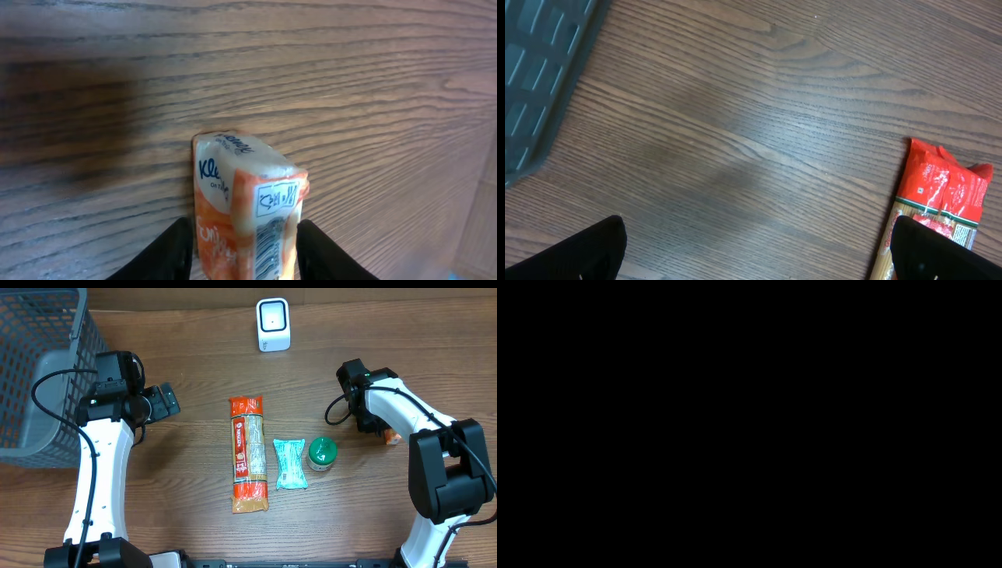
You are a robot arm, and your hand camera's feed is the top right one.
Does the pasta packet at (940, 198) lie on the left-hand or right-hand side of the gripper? right
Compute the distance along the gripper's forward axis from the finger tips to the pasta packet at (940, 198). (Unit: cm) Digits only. 12.8
